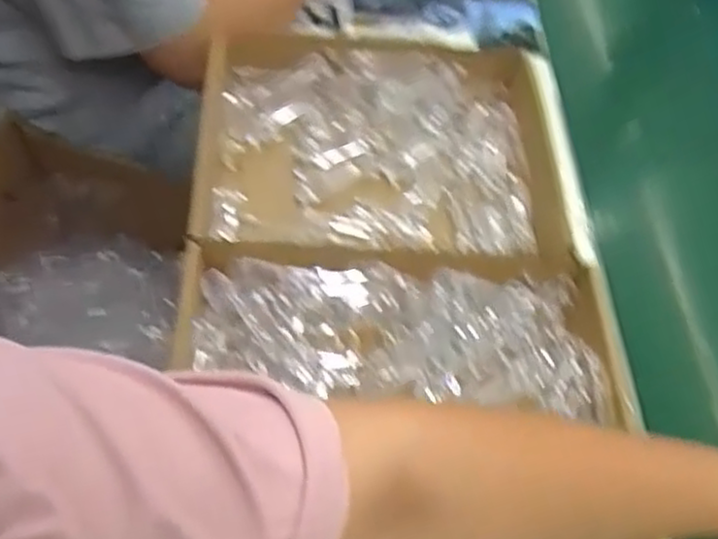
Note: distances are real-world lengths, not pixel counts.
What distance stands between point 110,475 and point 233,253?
0.328 m

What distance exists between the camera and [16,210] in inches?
33.46

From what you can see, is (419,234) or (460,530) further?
(419,234)

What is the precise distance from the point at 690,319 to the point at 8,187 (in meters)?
1.358

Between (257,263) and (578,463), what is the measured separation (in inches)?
11.87

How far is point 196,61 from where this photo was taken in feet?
2.294

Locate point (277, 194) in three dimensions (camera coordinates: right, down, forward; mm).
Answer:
(-76, -65, 693)

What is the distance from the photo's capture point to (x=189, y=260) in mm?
550

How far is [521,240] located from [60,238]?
547mm

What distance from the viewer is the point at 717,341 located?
1.539 m

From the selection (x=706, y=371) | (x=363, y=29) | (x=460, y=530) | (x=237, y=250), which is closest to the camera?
(x=460, y=530)

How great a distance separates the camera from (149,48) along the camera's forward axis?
72.1 cm

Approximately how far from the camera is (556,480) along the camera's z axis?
0.338 metres

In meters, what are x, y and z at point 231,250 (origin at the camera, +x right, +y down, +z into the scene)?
(-0.097, -0.011, 0.556)

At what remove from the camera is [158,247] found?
35.39 inches

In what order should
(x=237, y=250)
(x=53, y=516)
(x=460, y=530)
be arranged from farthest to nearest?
(x=237, y=250), (x=460, y=530), (x=53, y=516)

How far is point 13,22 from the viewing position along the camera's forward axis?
81.9 cm

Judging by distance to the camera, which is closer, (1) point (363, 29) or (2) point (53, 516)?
(2) point (53, 516)

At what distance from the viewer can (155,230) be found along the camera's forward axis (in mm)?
894

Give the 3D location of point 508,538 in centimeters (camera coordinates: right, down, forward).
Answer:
(7.5, 13.5, 34.2)

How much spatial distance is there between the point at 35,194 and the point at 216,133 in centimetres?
32.1

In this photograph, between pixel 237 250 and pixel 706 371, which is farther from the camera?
pixel 706 371

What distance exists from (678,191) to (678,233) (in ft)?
0.294
